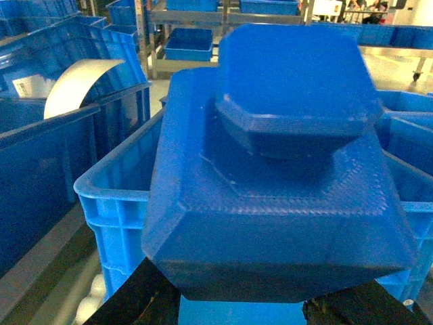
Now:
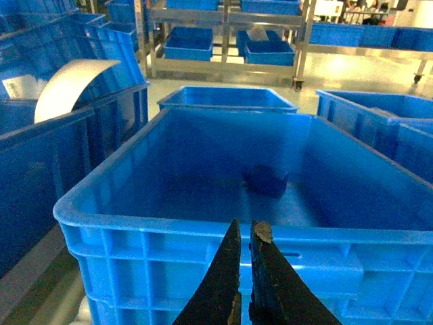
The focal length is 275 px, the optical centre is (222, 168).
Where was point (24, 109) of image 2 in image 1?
[33, 107]
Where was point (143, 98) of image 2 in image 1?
[146, 97]
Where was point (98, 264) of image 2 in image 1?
[112, 234]
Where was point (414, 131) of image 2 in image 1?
[405, 123]
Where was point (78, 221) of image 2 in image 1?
[97, 194]
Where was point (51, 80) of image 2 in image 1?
[59, 79]
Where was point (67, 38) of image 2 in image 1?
[74, 40]
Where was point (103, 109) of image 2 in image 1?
[109, 106]
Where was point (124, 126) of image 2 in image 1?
[128, 124]
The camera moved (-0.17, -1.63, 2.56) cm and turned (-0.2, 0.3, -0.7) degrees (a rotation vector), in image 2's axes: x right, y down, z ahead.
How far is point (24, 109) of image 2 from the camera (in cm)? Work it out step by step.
In image 1: (33, 107)
Lens distortion: small
Corrected for the turn = (33, 107) rotated by (0.2, -0.3, 0.7) degrees = (31, 103)
Shift in x = 31 - 24 = 7 px, too small to triangulate
Depth by eye ≈ 53.6 cm
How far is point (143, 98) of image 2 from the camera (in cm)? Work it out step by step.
In image 1: (146, 97)
Lens distortion: small
Corrected for the turn = (146, 97) rotated by (0.2, -0.3, 0.7) degrees = (145, 95)
Shift in y = 95 - 98 = -3 px, too small to triangulate
Depth by eye ≈ 92.7 cm
